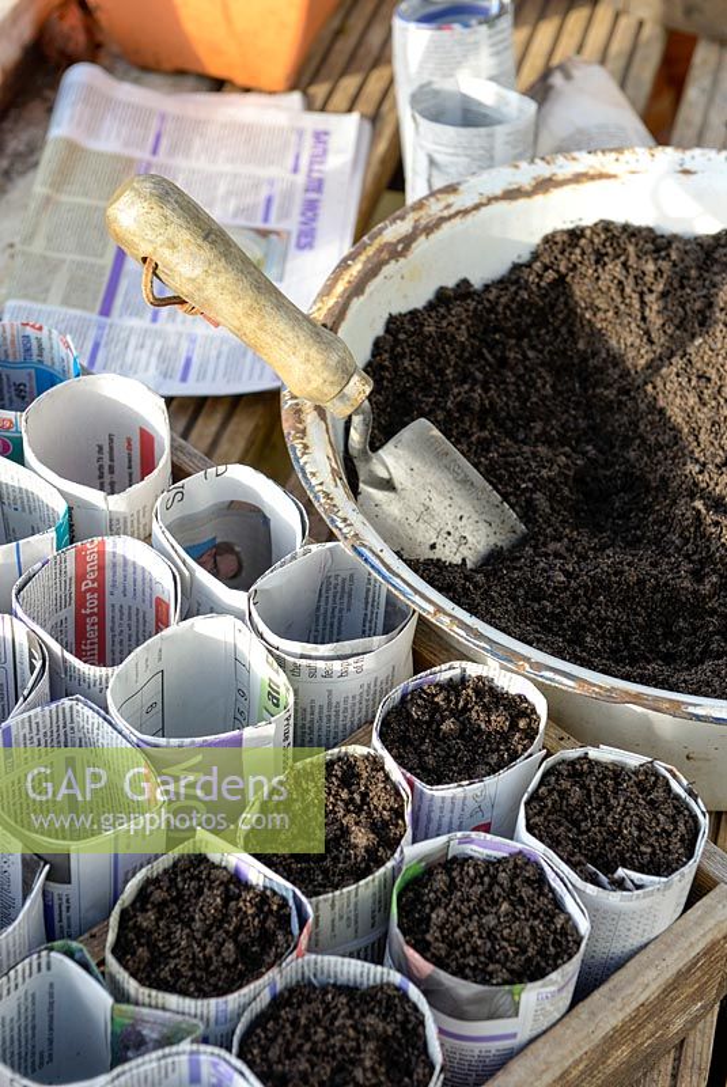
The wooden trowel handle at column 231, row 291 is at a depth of 76.5 centimetres.
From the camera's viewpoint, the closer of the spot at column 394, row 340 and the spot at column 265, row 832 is the spot at column 265, row 832.
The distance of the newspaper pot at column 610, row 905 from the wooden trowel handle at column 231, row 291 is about 27.4 centimetres.
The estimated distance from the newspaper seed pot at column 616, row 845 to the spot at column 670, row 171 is 39.9 centimetres.
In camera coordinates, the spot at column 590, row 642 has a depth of 82.4 centimetres.
